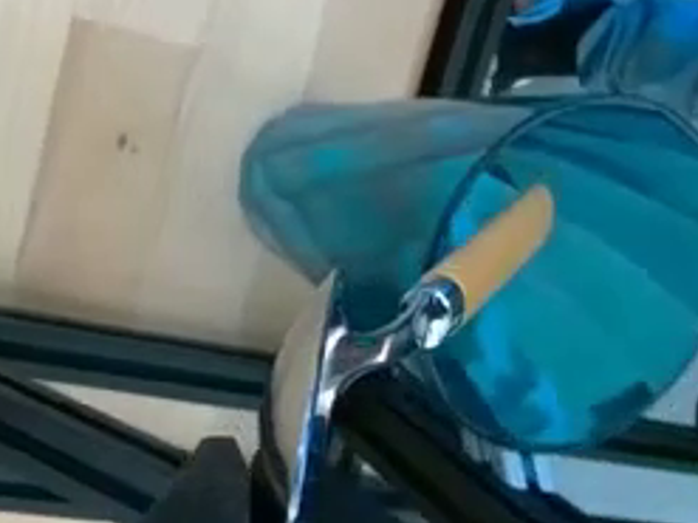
Is the spot at column 332, row 513 farther from the camera than the translucent blue cup @ column 575, row 278, or is it the other way around?
translucent blue cup @ column 575, row 278
Camera-wise, the spot at column 349, row 196 or the spot at column 207, row 106, which is closer?
spot at column 349, row 196
I'd like to know the distance between the translucent blue cup @ column 575, row 278 and the spot at column 332, row 513. I need it in cm. Leave out the unit.
19.0
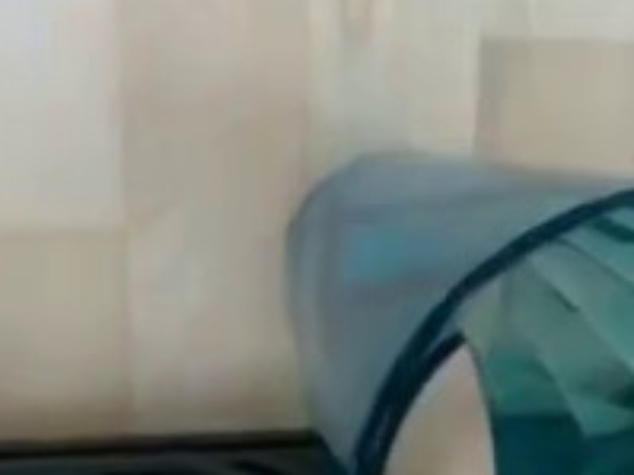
I'd like to know the distance between the spot at column 68, row 460 and the spot at column 164, row 176. I need it in cm. Leave out the unit.
7.8
